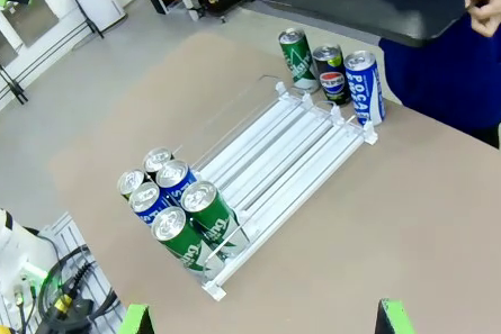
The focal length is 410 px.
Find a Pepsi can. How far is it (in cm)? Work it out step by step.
Position in the image: (175, 177)
Endpoints: (165, 192), (186, 164)
Span in pixels = √((186 − 165)² + (192 − 164)²) = 35 px
Physical span ≈ 5.1 cm
Depth = focal length × physical span ÷ span in pixels = 410 × 5.1 ÷ 35 = 59.7 cm
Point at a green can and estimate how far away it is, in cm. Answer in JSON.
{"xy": [292, 39], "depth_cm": 72.1}
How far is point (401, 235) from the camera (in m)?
0.568
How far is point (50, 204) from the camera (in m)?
2.354
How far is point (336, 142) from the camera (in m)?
0.703
